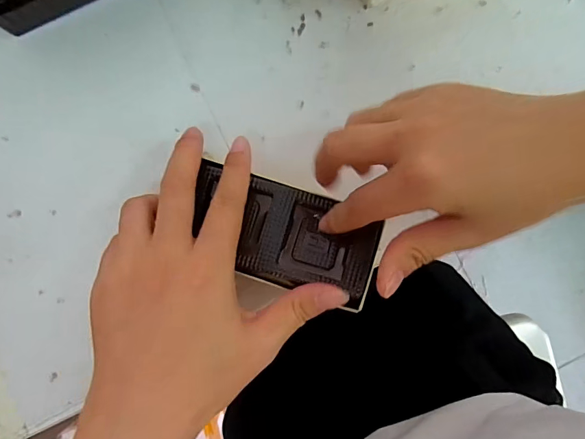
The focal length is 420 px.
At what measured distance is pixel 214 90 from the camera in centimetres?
27.6

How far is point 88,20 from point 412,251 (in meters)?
0.251

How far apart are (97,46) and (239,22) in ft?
0.300

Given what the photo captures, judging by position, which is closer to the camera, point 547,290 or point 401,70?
point 401,70

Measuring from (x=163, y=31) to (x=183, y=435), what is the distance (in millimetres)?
239

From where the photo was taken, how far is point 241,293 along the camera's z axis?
10.57 inches

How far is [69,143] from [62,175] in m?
0.021

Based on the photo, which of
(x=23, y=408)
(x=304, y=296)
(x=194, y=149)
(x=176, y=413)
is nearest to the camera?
(x=176, y=413)

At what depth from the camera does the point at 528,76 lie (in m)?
0.275

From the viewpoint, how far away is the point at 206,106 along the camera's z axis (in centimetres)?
27.4

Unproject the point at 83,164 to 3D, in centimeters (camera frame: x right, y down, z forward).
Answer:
(-13.0, -3.5, 27.2)

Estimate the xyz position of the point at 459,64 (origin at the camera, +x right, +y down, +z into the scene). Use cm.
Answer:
(11.4, -10.5, 27.6)

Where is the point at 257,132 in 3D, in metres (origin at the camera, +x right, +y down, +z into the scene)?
(-0.022, -0.057, 0.273)

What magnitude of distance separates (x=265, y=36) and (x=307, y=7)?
0.115 feet

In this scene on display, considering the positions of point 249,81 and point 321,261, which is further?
point 249,81

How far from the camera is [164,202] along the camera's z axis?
0.212 meters

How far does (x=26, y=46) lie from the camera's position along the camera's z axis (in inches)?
10.93

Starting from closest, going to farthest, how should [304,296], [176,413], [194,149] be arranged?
[176,413] → [304,296] → [194,149]

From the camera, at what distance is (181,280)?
200 millimetres

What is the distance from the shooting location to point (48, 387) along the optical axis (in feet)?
0.844

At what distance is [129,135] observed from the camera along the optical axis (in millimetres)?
273

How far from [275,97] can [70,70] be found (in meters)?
0.130
